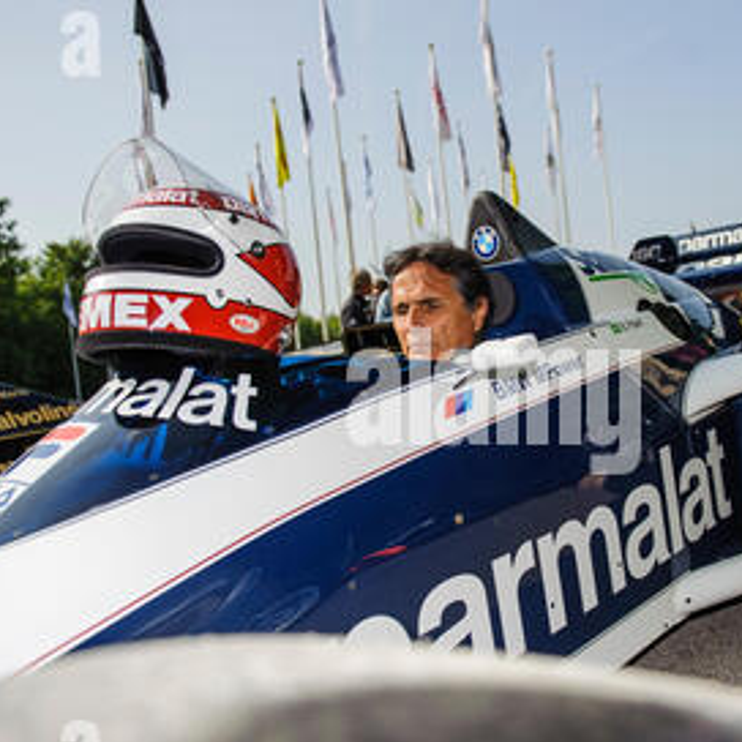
I'm trying to tell which is farther from the camera, the driver's helmet seen at 181,263 or the surface at 429,287. Reply in plain English. The surface at 429,287 is further away.
In this picture, how far from the camera is the surface at 55,579 in m? Roughly is fine. Reply in plain English. The surface at 55,579 sits about 1.0 m away.
Determine the distance from the surface at 568,418 to the driver's helmet seen at 181,263. Answer in m. Roughly is fine. Reply in plain English. It comes to 0.6 m.
distance from camera to the surface at 135,312 in m? Roughly is fine. Reply in plain English. 1.2 m.
What's the z-distance of the surface at 568,418 from the camera in m? Roughly is fine. Reply in plain English. 1.4 m, roughly.
